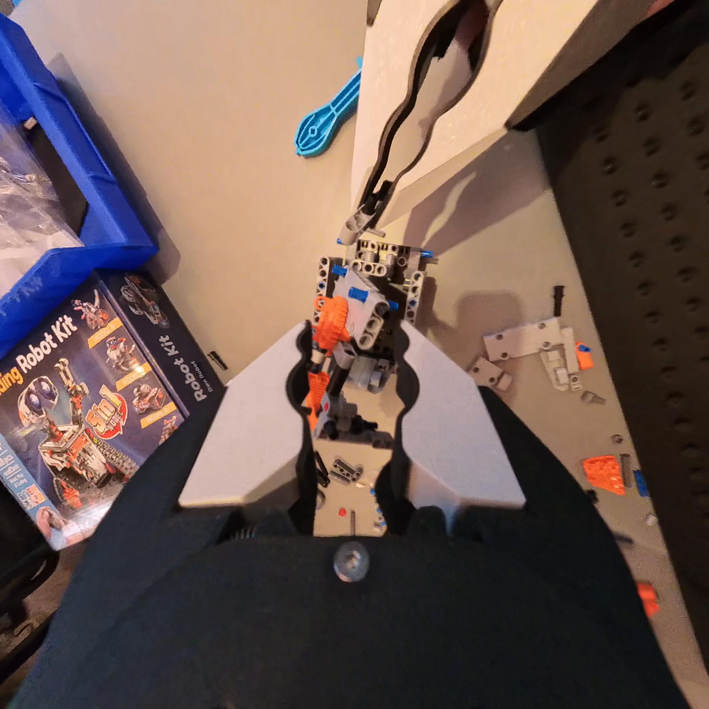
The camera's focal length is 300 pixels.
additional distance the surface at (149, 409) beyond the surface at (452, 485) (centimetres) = 22
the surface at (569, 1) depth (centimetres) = 9
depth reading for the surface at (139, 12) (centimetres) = 25
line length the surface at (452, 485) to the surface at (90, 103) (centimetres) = 44
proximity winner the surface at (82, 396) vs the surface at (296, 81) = surface at (296, 81)
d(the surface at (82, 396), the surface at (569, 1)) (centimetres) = 43
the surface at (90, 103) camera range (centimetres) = 28
